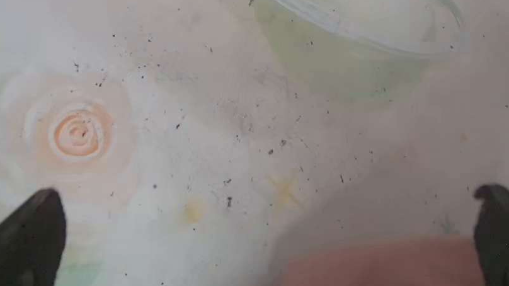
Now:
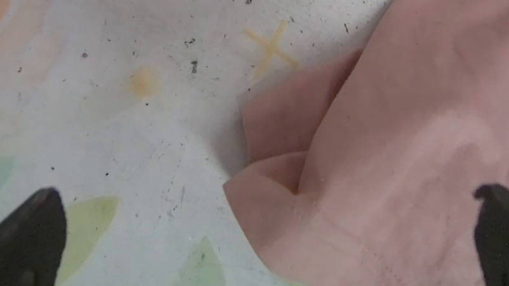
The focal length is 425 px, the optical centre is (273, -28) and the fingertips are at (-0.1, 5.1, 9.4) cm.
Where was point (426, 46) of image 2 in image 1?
[403, 197]
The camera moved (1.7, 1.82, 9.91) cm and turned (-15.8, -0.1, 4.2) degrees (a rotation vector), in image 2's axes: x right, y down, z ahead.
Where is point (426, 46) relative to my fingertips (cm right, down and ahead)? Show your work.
Same point in image 1: (403, 197)
Lens distortion: small
Corrected for the turn = (403, 197) rotated by (15.8, 0.1, -4.2) degrees = (402, 54)
Disparity in x = 402 − 426 = -24 px
Pixels from centre = 402 − 273 = 129 px
Depth = (focal length × move right − pixels from centre × move ahead) / disparity = (425 × 1.7 − 129 × 9.91) / (-24) = (722.5 − 1278.39) / (-24) = -555.89 / (-24) = 23.2 cm
Right of the camera ≈ 8.4 cm
Down from the camera ≈ 3.8 cm
From the fingertips = (right, down, depth) − fingertips = (8.4, 3.8, 23.2) − (-0.1, 5.1, 9.4) = (8.5, -1.3, 13.8) cm
Is that point where the fingertips would close? no
